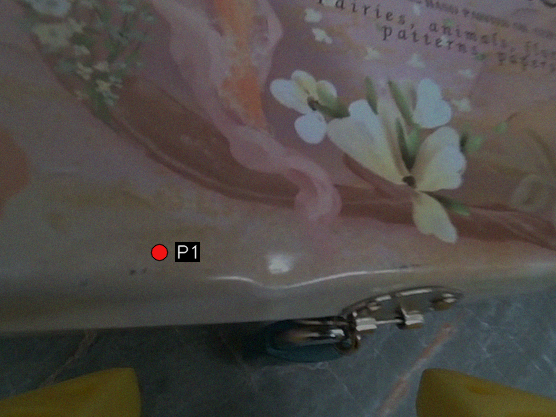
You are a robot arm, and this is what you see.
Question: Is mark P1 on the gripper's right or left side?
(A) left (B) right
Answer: (A) left

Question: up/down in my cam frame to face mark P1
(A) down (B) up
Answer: (B) up

